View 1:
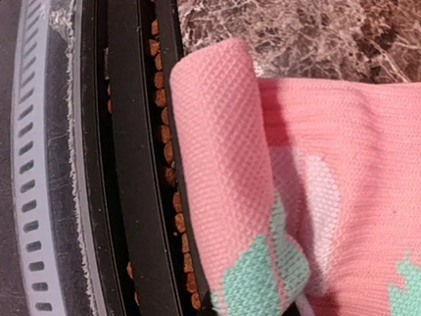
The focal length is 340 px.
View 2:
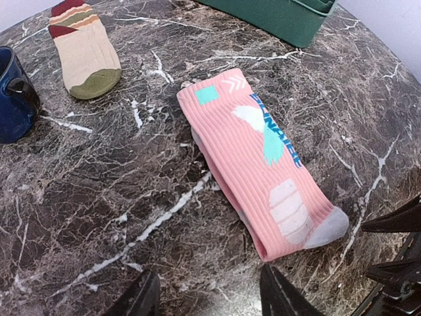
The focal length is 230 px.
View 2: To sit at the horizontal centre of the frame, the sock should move right.
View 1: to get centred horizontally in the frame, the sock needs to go left.
